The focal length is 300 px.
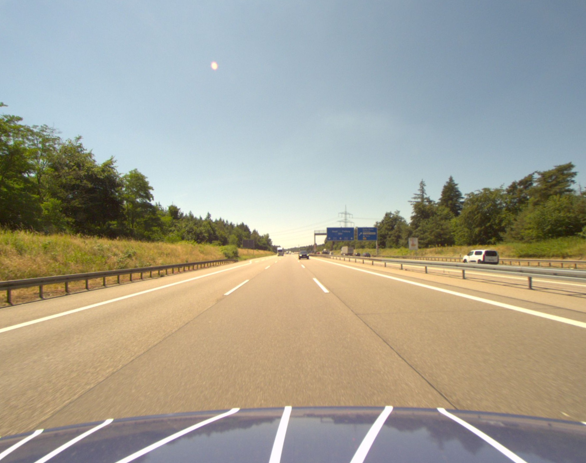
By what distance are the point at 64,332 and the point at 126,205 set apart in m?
48.3

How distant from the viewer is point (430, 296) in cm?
1004

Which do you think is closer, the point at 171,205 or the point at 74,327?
the point at 74,327

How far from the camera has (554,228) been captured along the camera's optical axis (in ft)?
149

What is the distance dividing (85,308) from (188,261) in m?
23.9

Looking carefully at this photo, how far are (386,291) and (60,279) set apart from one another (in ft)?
44.3

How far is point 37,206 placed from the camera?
75.6 feet

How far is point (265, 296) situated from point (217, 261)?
96.8 ft

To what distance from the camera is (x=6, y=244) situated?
1421 centimetres

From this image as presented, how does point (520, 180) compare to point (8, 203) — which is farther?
point (520, 180)

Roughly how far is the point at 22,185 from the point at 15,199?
376 cm

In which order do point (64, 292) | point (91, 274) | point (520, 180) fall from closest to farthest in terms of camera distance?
point (64, 292), point (91, 274), point (520, 180)

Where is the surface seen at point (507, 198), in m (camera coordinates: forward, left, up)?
(68.41, -47.85, 7.14)

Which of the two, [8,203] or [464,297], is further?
[8,203]

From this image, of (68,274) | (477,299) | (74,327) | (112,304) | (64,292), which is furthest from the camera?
(68,274)

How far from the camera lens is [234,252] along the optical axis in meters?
63.5

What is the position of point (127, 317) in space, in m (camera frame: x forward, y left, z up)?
(8.02, 4.62, -2.39)

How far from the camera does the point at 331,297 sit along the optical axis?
10.4 meters

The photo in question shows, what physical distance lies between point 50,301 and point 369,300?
12.1 metres

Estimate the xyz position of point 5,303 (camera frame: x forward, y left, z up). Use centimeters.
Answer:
(998, 999, -251)

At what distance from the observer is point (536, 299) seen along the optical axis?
893 centimetres

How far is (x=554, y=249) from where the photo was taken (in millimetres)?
33032

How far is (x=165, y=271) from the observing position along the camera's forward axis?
24.5 metres
